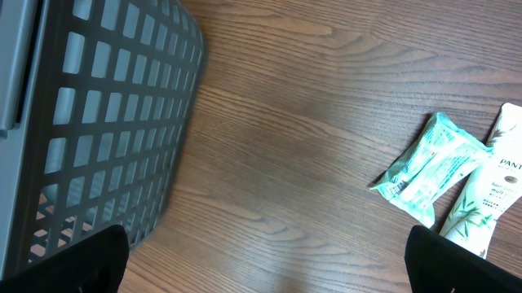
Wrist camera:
finger alignment to the grey plastic lattice basket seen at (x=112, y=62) ... 12 centimetres to the left; 4 centimetres up
tool tip to the tube seen at (x=492, y=191) ... 35 centimetres
fingertip-to-green packet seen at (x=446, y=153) lateral offset ... 22 centimetres to the right
camera depth of the grey plastic lattice basket ... 20 centimetres
